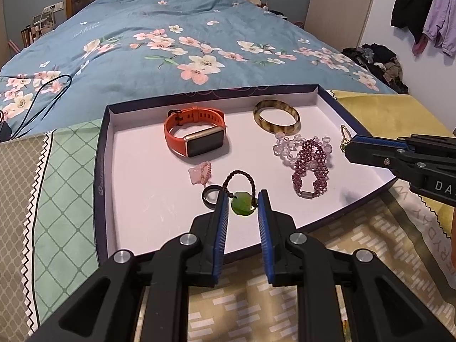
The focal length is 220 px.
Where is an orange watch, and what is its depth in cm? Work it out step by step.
Position in the image: (204, 141)
Opposite edges: (164, 135), (225, 127)
Apparent size = √((225 - 164)² + (135 - 127)²) = 62 px
Actual size ≈ 6.2 cm
Distance from the camera = focal length · actual size / apparent size = 220 · 6.2 / 62 = 22.0 cm
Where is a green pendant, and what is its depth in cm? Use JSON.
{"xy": [242, 207], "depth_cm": 12.8}
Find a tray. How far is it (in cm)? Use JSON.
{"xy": [147, 202], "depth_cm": 17.4}
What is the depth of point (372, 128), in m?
0.311
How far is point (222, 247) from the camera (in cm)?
8.4
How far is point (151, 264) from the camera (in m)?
0.069
